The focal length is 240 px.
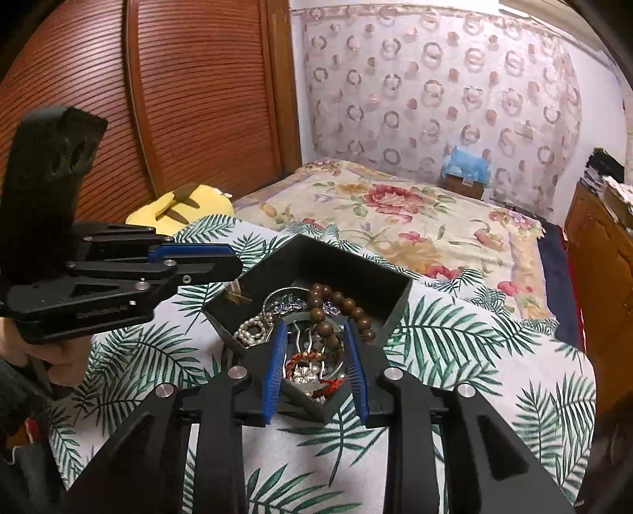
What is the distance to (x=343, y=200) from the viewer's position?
105.8cm

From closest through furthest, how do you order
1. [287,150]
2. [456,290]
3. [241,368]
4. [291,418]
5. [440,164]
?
[241,368]
[291,418]
[456,290]
[287,150]
[440,164]

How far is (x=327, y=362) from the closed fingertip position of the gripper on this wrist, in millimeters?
68

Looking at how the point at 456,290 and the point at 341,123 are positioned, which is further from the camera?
the point at 341,123

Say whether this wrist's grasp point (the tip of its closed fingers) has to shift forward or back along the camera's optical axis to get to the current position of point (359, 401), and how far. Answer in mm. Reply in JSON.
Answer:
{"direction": "back", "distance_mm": 57}

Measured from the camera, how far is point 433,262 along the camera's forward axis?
69.9 centimetres

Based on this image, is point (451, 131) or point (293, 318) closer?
point (293, 318)

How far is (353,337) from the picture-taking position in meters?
0.107

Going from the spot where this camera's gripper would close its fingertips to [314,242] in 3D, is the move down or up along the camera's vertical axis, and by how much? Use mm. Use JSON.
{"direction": "up", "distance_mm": 60}

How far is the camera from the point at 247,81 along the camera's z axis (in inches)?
34.57

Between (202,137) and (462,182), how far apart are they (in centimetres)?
160.1

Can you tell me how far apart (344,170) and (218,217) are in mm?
1006

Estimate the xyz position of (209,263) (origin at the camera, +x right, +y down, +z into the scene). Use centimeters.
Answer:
(-6.5, -0.2, 14.0)

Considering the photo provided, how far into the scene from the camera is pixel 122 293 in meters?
0.083

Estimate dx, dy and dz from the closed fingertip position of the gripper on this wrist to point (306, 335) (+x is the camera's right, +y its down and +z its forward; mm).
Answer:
(-9, 23, 77)

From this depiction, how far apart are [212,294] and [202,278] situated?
15.9cm

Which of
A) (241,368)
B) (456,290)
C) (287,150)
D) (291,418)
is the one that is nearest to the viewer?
(241,368)

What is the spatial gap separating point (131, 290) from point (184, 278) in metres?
0.038

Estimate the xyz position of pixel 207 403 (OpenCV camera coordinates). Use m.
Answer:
(-0.034, 0.043, 0.062)

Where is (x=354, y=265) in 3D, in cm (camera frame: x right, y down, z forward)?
(3.6, -0.1, 22.4)

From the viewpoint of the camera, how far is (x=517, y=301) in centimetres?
54.2

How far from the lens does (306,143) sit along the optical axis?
2120 mm

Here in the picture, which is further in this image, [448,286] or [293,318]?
[448,286]

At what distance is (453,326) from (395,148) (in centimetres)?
192.0

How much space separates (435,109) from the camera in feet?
4.536

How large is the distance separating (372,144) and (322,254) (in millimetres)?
1946

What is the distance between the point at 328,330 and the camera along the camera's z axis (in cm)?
18.7
